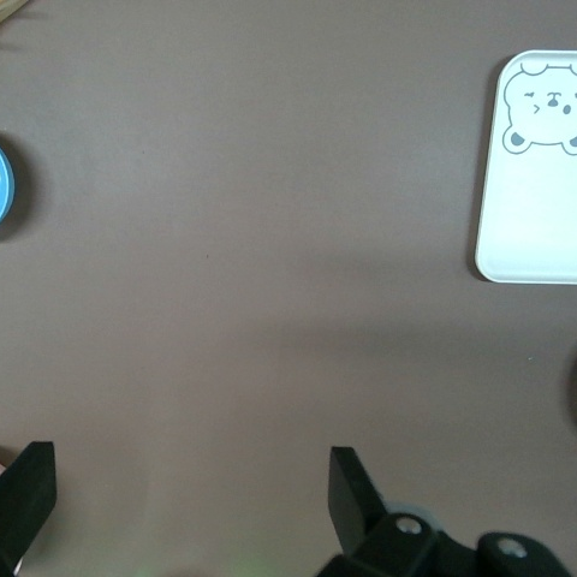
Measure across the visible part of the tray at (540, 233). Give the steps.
Physical span ≈ 27.1 cm
Edge pixels: (539, 51), (539, 283)
Apparent span = 283 - 51 = 232 px
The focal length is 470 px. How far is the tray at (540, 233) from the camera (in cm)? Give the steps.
Distance = focal length · physical span / apparent span = 470 · 27.1 / 232 = 54.9 cm
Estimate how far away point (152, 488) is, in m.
0.644
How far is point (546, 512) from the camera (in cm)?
64.1
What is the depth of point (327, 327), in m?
0.598
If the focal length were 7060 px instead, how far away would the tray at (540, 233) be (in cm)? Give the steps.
Distance = focal length · physical span / apparent span = 7060 · 27.1 / 232 = 824.7 cm
